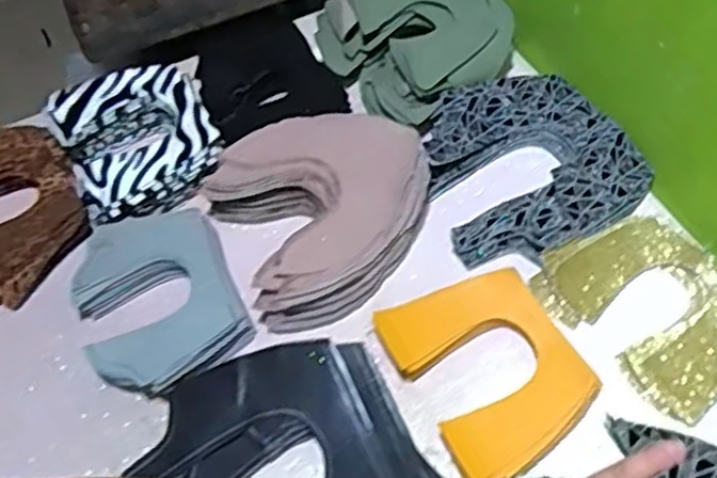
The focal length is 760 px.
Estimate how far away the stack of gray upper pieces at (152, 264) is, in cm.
63.2
